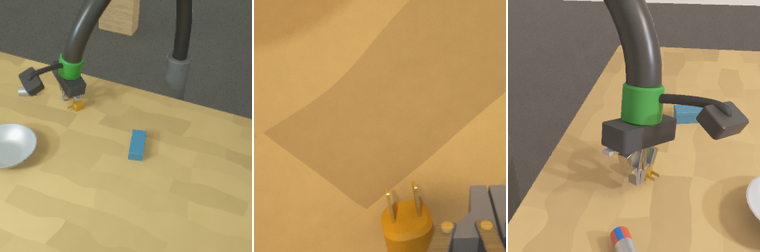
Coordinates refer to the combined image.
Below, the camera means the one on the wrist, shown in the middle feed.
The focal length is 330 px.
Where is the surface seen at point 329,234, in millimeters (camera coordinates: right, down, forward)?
(-26, 56, 174)

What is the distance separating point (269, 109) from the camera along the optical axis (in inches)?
5.61

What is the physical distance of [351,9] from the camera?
0.13 m

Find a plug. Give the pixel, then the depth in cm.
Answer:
(406, 231), 14.8 cm

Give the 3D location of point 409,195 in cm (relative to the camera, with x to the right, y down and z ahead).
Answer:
(1.5, 3.6, 16.9)

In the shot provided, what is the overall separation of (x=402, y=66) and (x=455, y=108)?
0.03 metres

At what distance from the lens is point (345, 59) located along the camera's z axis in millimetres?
137

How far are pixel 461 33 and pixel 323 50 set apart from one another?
0.06 metres

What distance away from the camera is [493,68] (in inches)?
5.72

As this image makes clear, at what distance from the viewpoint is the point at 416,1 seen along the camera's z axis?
0.13 m

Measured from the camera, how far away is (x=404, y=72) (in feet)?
0.47

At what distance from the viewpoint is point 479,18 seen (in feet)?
0.44

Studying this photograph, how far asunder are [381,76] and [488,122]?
5.8cm

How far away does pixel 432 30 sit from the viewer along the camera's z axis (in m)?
0.14

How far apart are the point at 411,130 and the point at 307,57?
0.06 meters
